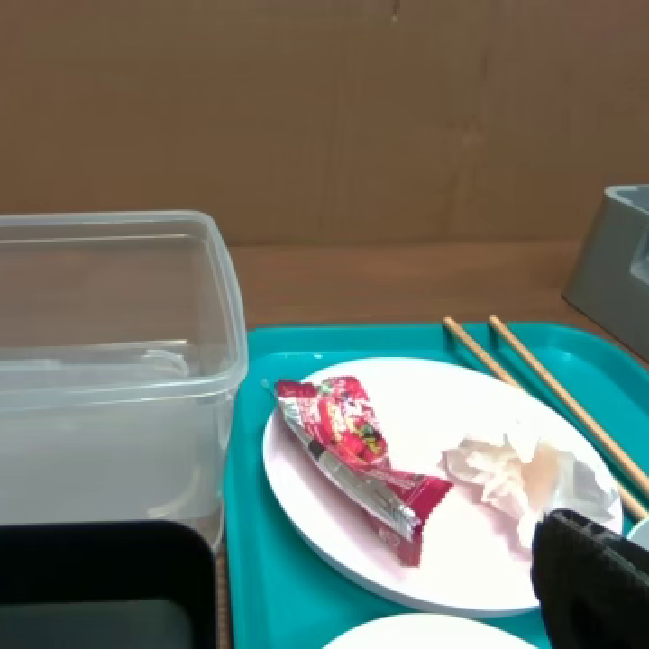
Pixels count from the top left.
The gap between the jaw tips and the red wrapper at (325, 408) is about 0.258 m.
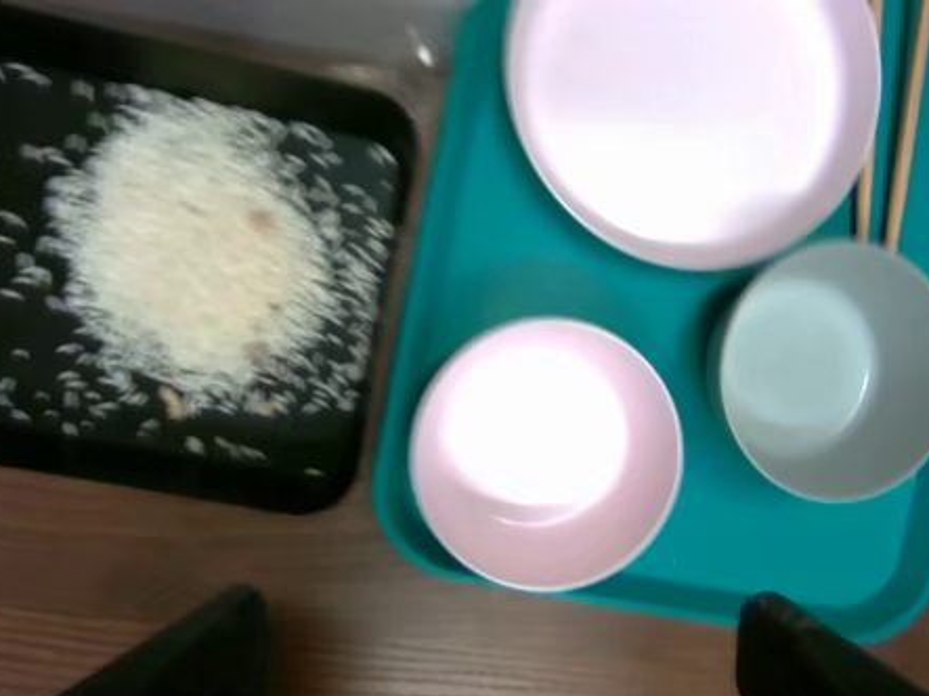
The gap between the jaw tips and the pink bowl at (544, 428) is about 0.245 m.
